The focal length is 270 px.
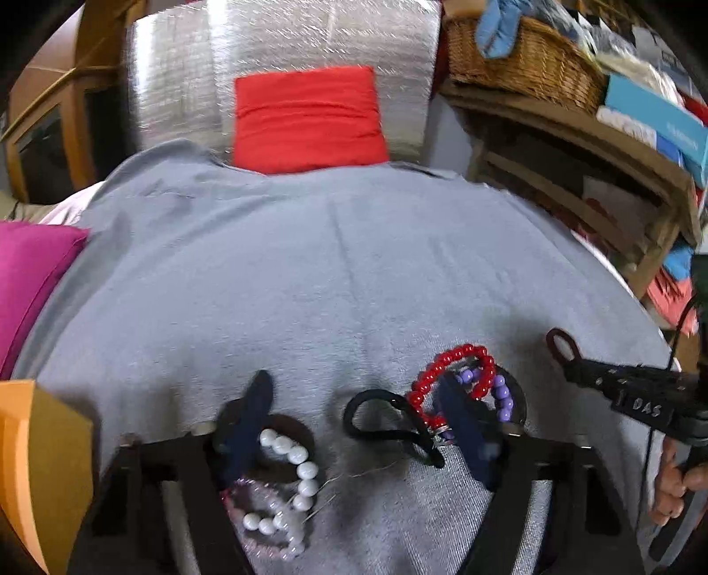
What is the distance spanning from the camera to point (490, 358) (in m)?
0.162

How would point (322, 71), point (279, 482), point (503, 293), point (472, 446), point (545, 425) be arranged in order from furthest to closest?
point (322, 71)
point (503, 293)
point (545, 425)
point (279, 482)
point (472, 446)

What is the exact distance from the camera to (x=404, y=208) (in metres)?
0.363

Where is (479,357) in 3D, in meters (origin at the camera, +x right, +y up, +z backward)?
(0.086, -0.037, -0.170)

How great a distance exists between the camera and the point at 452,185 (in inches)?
18.88

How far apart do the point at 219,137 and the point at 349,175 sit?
53.9 centimetres

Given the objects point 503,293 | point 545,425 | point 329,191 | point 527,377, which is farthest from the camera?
point 329,191

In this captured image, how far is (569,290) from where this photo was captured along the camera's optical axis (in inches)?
10.02

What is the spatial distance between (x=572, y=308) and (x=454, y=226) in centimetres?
18.5

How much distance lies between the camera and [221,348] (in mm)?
179

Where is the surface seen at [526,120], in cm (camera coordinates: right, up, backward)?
(40.5, 42.8, -42.7)

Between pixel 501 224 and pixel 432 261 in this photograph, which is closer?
pixel 432 261

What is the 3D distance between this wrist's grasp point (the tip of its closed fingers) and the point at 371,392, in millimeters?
18

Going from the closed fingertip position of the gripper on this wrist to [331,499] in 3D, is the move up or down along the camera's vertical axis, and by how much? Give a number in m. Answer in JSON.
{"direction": "down", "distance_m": 0.066}

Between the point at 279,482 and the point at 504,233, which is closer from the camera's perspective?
the point at 279,482

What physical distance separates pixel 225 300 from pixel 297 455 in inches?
5.83

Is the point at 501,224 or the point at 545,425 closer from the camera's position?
the point at 545,425

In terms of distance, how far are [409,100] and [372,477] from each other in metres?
0.943

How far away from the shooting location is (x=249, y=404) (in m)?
0.083

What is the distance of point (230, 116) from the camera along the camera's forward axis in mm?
612

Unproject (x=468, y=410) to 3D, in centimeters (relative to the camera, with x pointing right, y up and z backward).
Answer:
(3.9, -3.6, -8.1)

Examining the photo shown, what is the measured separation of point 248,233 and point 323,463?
262 millimetres

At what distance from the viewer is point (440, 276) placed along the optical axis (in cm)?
24.8

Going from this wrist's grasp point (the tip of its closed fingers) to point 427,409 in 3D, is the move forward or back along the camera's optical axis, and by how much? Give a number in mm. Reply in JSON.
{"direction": "forward", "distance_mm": 21}

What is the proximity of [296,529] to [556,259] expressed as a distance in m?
0.413

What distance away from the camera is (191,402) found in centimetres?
14.8

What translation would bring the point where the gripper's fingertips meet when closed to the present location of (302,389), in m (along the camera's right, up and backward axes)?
(-0.032, -0.018, -0.029)
